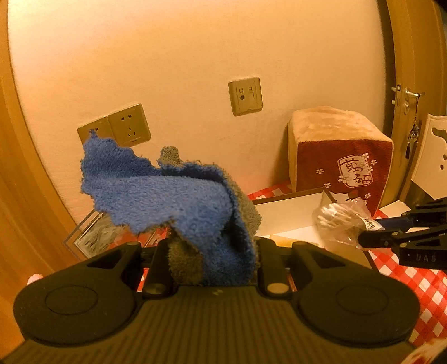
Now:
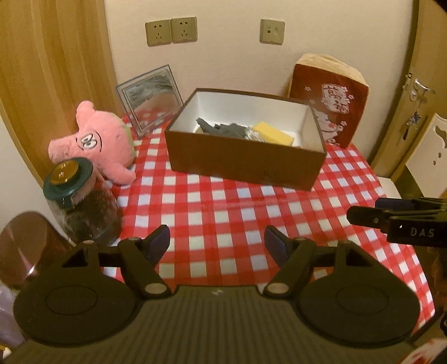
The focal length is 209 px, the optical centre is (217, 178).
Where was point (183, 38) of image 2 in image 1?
[131, 139]
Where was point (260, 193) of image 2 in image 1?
hidden
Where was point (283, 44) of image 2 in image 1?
[264, 109]
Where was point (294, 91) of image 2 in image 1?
[301, 178]
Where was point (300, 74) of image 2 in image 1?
[307, 155]
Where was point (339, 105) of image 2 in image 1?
[361, 178]
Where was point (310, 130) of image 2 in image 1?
hidden
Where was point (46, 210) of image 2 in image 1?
out of view
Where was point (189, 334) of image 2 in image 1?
on the gripper
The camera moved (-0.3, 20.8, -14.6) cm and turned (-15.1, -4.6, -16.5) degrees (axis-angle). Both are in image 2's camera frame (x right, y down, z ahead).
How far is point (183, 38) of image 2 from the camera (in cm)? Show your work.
Same point in image 1: (131, 139)
Lens distortion: too large to triangulate
Depth ≈ 58.1 cm
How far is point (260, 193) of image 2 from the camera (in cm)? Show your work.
Same point in image 1: hidden, so can't triangulate
Depth ≈ 46.5 cm
